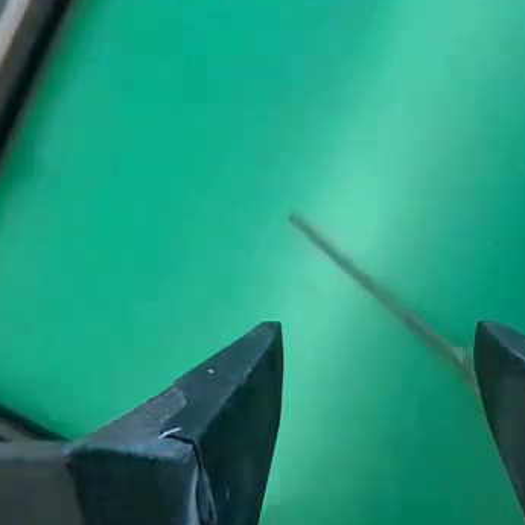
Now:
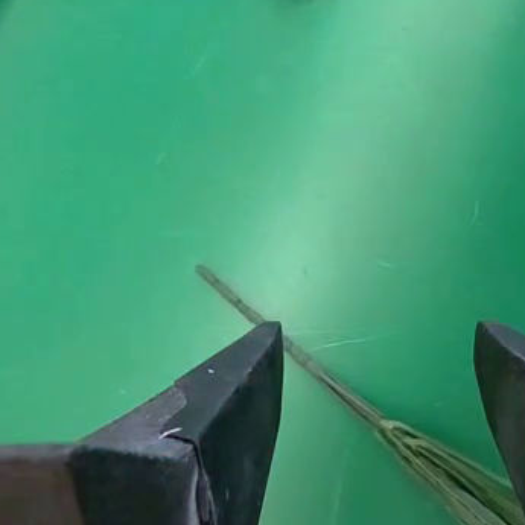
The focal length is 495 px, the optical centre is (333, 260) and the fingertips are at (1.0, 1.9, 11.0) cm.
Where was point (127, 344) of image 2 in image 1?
[230, 282]
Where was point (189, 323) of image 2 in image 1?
[282, 264]
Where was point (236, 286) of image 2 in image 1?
[325, 233]
